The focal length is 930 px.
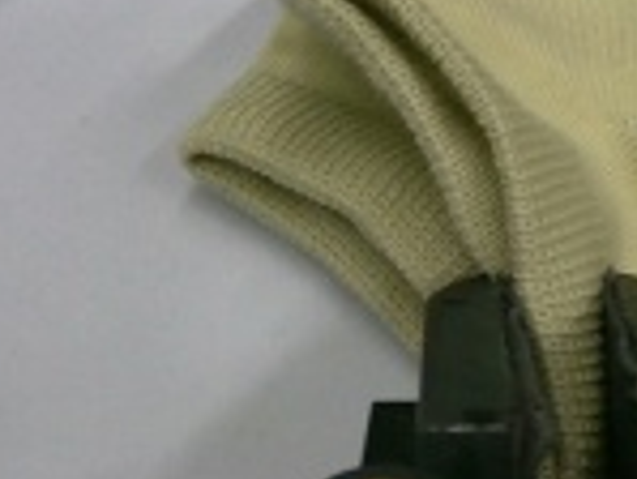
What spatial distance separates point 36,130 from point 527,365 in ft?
0.233

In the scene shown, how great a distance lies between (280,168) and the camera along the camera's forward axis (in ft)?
0.340

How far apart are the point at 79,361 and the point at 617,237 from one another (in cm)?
6.3

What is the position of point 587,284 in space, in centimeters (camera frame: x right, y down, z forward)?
(2.8, 0.5, 9.3)

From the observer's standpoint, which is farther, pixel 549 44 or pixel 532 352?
pixel 549 44

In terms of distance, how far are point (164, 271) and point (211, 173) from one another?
0.044ft

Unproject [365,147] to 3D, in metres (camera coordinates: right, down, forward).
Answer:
(0.006, -0.010, 0.104)

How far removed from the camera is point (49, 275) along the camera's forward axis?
117 mm

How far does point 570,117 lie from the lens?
0.337 feet

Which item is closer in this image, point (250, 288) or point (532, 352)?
point (532, 352)

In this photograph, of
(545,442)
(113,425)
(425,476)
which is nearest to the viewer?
(425,476)

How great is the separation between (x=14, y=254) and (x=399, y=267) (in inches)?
1.87

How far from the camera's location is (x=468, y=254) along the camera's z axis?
9.8cm

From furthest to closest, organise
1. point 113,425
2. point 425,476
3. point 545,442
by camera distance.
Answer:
point 113,425
point 545,442
point 425,476

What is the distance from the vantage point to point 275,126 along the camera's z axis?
0.106 meters

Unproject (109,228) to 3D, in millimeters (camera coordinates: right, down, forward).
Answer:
(-25, -1, 119)

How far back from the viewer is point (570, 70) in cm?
10.9

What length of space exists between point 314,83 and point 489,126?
0.023 meters

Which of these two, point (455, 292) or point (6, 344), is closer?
point (455, 292)

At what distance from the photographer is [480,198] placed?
0.312ft

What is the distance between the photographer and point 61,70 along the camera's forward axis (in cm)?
12.8

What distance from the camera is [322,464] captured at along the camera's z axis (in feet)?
0.357
